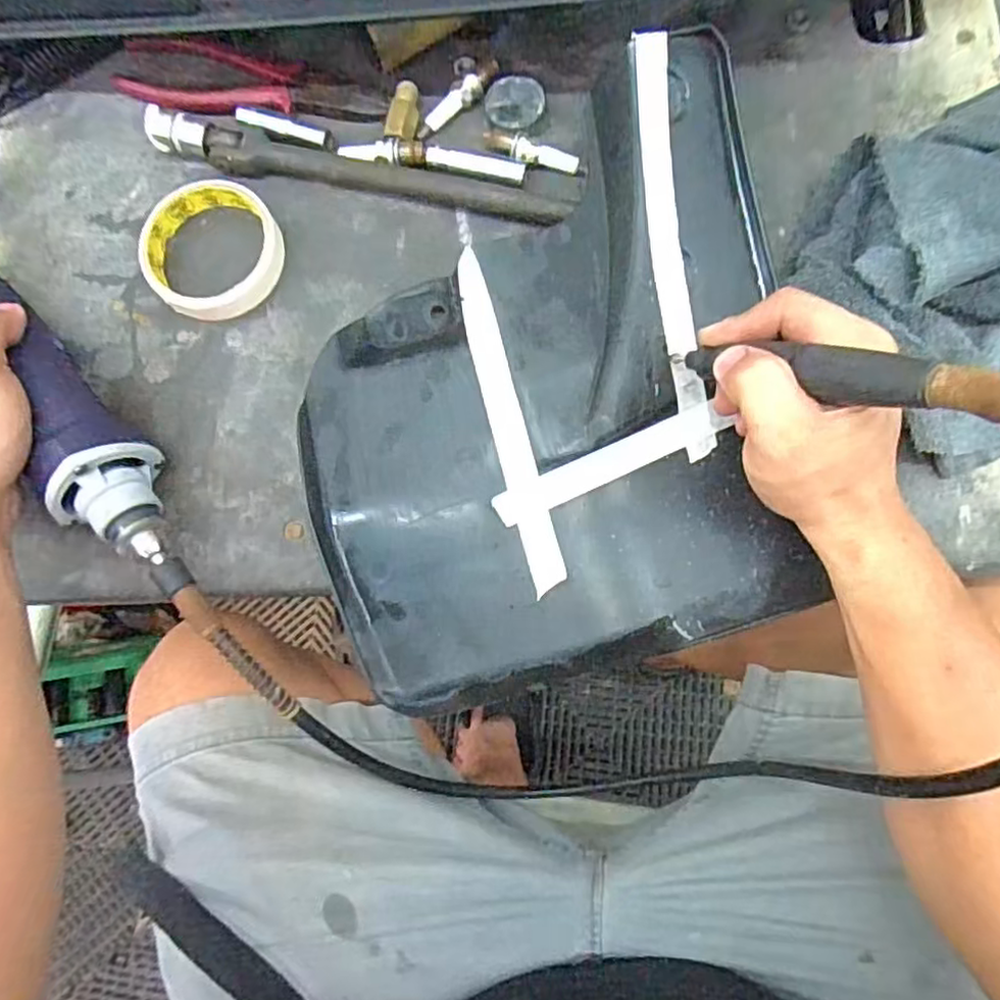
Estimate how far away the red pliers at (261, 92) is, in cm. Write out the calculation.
Edges: (114, 75), (386, 109)
True span across the view ≈ 18.3 cm
Span in the image = √((386 - 114)² + (109 - 75)²) = 274 px
Focal length ≈ 670 px
Depth = focal length × true span / span in the image = 670 × 18.3 / 274 = 44.7 cm
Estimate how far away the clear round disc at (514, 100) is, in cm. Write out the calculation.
Edges: (483, 103), (546, 103)
True span across the view ≈ 4.0 cm
Span in the image = 546 - 483 = 63 px
Depth = focal length × true span / span in the image = 670 × 4.0 / 63 = 42.5 cm
